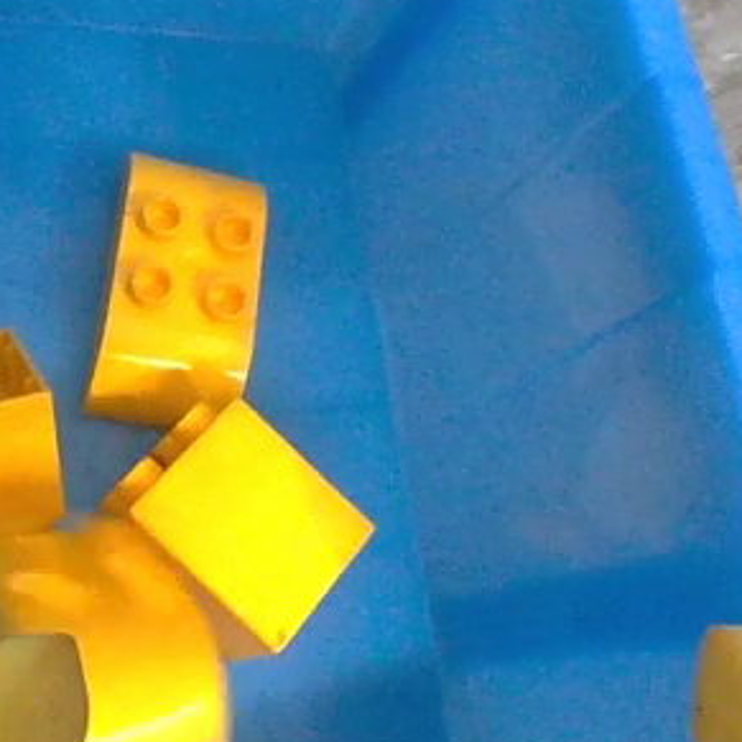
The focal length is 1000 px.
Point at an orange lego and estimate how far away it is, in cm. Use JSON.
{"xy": [182, 307], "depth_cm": 21.2}
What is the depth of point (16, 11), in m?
0.237
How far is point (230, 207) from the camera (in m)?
0.226
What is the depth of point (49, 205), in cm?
22.8
